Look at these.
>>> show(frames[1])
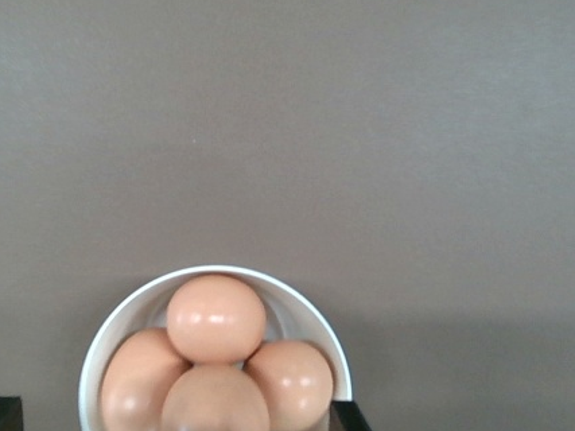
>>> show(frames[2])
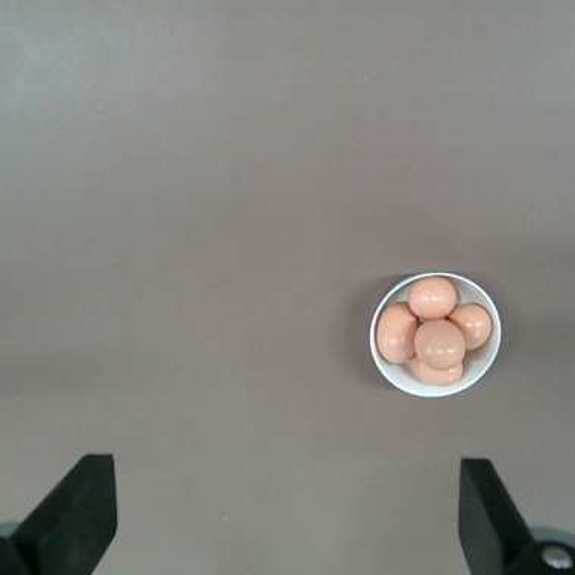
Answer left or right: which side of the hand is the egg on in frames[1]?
left

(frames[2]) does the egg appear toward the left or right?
right

